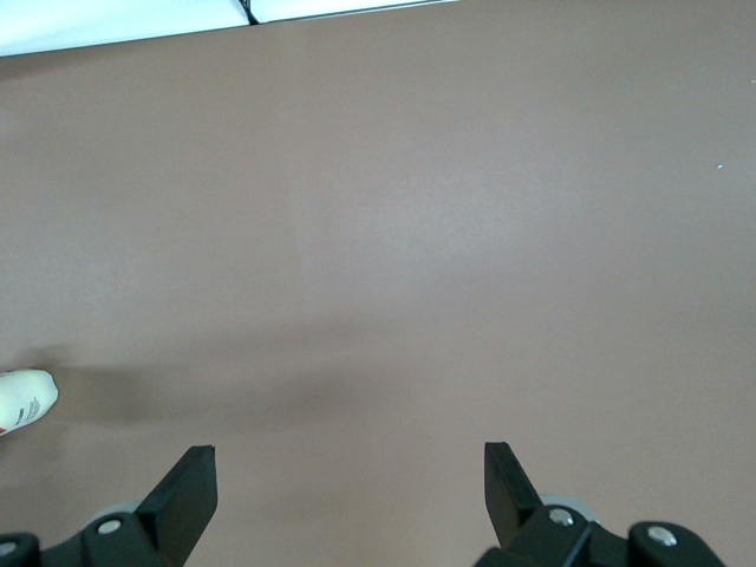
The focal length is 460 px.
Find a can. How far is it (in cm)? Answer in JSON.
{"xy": [24, 398], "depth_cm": 55.5}
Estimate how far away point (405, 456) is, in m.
0.634
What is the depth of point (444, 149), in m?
0.609
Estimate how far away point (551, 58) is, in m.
0.602
